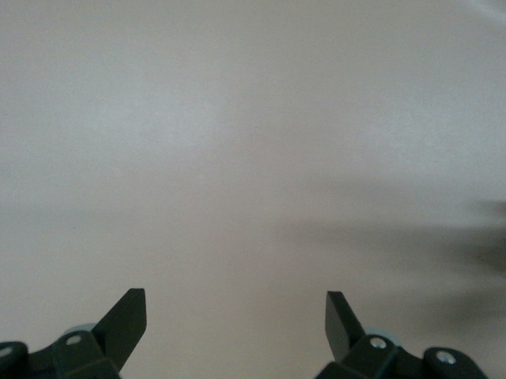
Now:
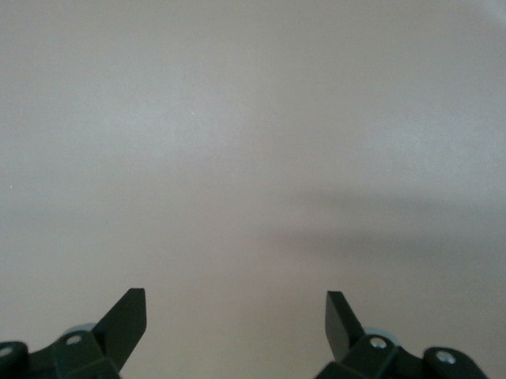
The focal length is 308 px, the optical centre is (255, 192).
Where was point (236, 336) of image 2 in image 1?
[210, 340]
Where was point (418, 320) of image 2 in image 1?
[396, 321]
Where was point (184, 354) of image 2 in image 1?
[158, 359]
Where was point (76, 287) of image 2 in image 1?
[45, 294]
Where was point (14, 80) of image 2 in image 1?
out of view
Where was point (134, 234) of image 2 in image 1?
[102, 239]
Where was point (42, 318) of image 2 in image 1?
[11, 326]
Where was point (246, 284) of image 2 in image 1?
[218, 287]
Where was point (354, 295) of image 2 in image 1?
hidden
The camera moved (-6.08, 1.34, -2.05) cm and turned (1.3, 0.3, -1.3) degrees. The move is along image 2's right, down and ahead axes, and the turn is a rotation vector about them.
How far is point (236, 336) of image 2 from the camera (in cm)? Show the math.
Match in image 1: (210, 340)
Lens distortion: small
Without the rotation = (210, 340) rotated by (-1.3, -0.3, 1.3) degrees = (204, 348)
Disparity in x = 204 − 236 = -32 px
Pixels from centre = 204 − 255 = -51 px
Depth = (focal length × move right − pixels from centre × move ahead) / disparity = (308 × (-6.08) − (-51) × (-2.05)) / (-32) = (-1872.64 − 104.55) / (-32) = -1977.19 / (-32) = 61.8 cm
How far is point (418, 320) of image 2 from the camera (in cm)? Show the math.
Match in image 1: (396, 321)
Lens distortion: small
Without the rotation = (396, 321) rotated by (-1.3, -0.3, 1.3) degrees = (392, 332)
Disparity in x = 392 − 418 = -26 px
Pixels from centre = 392 − 255 = 137 px
Depth = (focal length × move right − pixels from centre × move ahead) / disparity = (308 × (-6.08) − 137 × (-2.05)) / (-26) = (-1872.64 − (-280.85)) / (-26) = -1591.79 / (-26) = 61.2 cm
